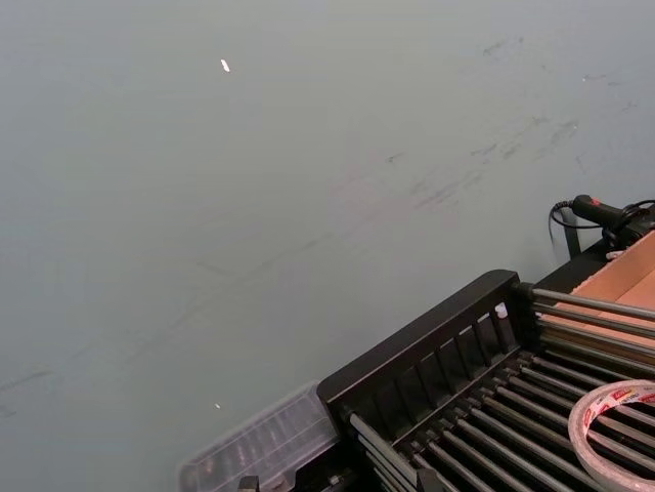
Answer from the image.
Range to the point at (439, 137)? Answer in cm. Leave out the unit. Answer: 49.5
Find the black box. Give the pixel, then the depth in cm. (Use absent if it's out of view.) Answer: (420, 359), 40.4 centimeters
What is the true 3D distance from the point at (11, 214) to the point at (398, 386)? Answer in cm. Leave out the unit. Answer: 40.1
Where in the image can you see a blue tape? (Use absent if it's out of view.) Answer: absent
